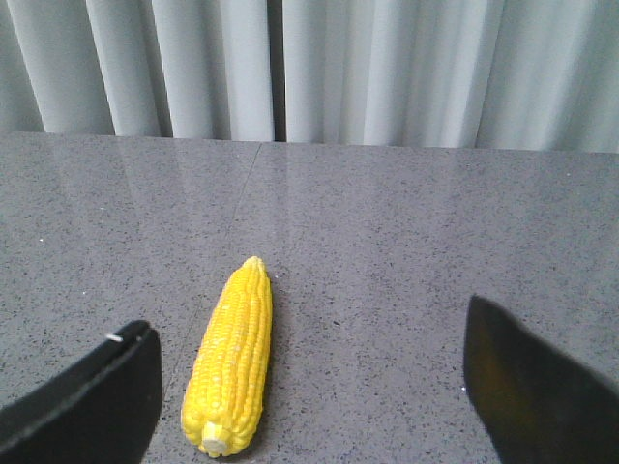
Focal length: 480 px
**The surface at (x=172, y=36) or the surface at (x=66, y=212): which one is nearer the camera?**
surface at (x=66, y=212)

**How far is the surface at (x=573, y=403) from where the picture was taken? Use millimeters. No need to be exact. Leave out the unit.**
74

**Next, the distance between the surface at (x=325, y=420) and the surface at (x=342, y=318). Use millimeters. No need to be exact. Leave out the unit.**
99

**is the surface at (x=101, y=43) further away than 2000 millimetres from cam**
No

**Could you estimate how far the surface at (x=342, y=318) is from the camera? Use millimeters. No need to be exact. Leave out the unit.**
415

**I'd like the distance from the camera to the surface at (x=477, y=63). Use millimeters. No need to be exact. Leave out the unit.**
631

